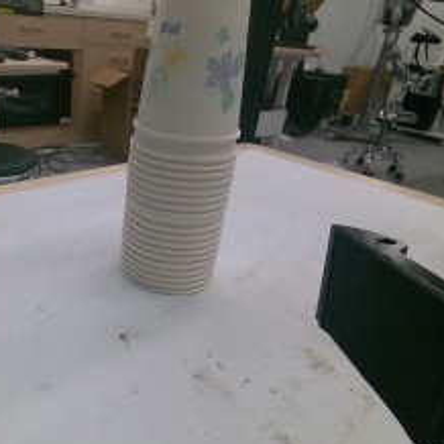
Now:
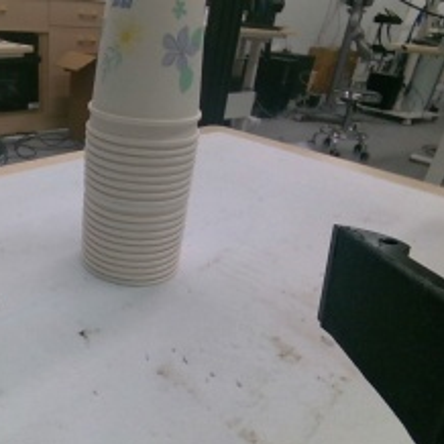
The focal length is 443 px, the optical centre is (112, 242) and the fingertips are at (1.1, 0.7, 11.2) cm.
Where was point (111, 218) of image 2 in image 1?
[150, 229]
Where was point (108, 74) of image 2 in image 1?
[154, 94]
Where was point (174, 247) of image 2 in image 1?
[210, 258]
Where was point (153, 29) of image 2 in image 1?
[199, 53]
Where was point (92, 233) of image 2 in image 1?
[133, 243]
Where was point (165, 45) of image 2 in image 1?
[210, 68]
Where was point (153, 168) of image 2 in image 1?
[193, 182]
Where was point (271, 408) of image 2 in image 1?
[305, 414]
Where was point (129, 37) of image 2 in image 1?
[175, 60]
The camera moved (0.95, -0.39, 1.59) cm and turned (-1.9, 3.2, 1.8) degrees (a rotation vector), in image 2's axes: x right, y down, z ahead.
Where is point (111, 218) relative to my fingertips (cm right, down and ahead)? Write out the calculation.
In image 1: (150, 229)
Lens distortion: small
Corrected for the turn = (150, 229) rotated by (1.9, -3.2, -1.8) degrees = (125, 214)
Parallax in x = 125 - 111 = 14 px
Pixels from centre = 125 - 112 = 13 px
Depth = (focal length * move right - pixels from centre * move ahead) / parallax = (443 * 0.95 - 13 * 1.59) / 14 = (420.85 - 20.67) / 14 = 400.18 / 14 = 28.6 cm
Right of the camera = (x - centre x) * depth / focal length = (111 - 112) * 28.6 / 443 = -0.1 cm
Down from the camera = (y - centre y) * depth / focal length = (218 - 242) * 28.6 / 443 = -1.5 cm
From the fingertips = (right, down, depth) - fingertips = (-0.1, -1.5, 28.6) - (1.1, 0.7, 11.2) = (-1.2, -2.2, 17.4) cm
Is that point where the fingertips would close? no
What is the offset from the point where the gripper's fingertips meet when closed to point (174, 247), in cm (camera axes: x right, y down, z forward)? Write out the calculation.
In image 1: (210, 258)
Lens distortion: small, but the parallax is too slight for a reliable depth
Depth by eye: about 30.1 cm
Right of the camera = (x - centre x) * depth / focal length = (174 - 112) * 30.1 / 443 = 4.2 cm
Down from the camera = (y - centre y) * depth / focal length = (247 - 242) * 30.1 / 443 = 0.3 cm
From the fingertips = (right, down, depth) - fingertips = (4.2, 0.3, 30.1) - (1.1, 0.7, 11.2) = (3.1, -0.4, 18.9) cm
Is that point where the fingertips would close? no
